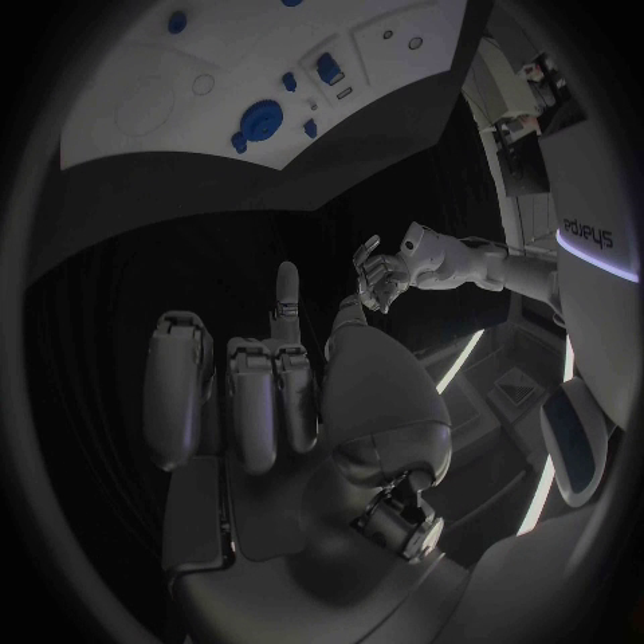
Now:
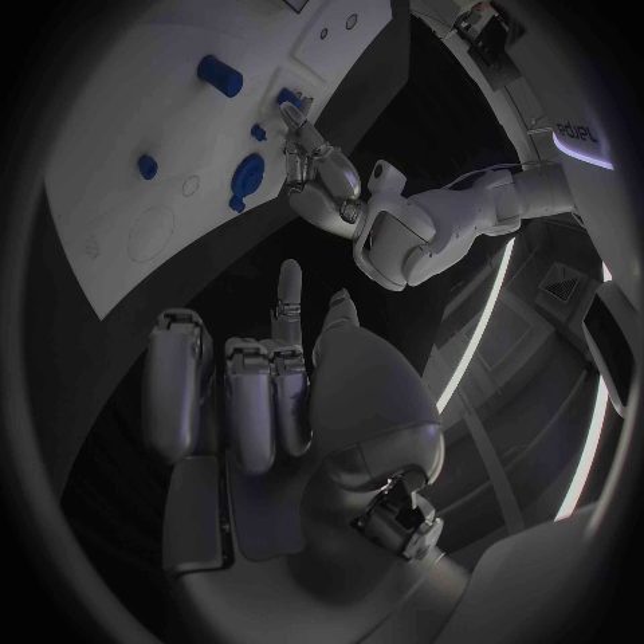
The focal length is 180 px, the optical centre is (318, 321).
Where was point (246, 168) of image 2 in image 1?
[263, 109]
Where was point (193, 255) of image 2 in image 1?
[176, 170]
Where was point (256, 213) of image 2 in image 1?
[253, 174]
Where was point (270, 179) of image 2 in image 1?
[281, 144]
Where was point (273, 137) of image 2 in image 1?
[301, 100]
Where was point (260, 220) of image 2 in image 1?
[256, 185]
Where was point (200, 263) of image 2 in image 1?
[179, 185]
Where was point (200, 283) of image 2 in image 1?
[172, 210]
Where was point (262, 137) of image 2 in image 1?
[291, 88]
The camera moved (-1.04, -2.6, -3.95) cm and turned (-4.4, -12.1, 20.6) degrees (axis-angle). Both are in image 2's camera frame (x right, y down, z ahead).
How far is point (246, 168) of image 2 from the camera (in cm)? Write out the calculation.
Same point in image 1: (263, 109)
Lens distortion: too large to triangulate
Depth ~ 20.6 cm
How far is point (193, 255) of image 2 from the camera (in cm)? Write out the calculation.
Same point in image 1: (176, 170)
Lens distortion: too large to triangulate
Depth ~ 25.2 cm
